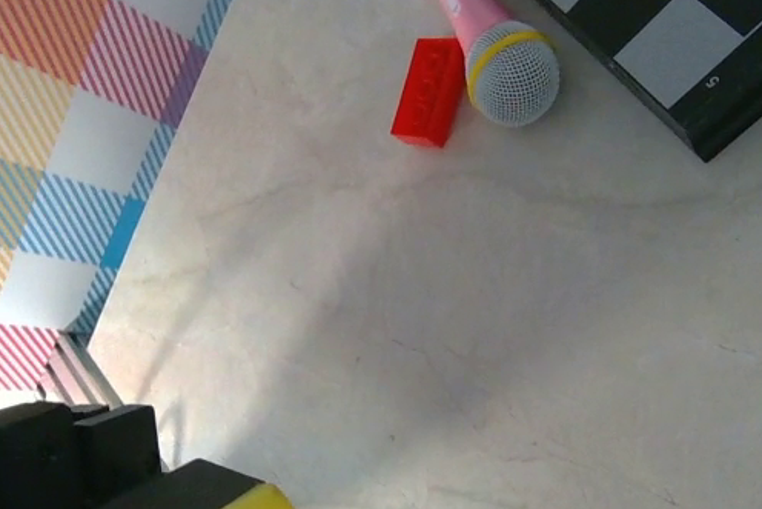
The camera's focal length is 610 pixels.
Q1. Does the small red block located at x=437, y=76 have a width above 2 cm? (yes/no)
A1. yes

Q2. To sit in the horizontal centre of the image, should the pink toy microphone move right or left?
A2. left

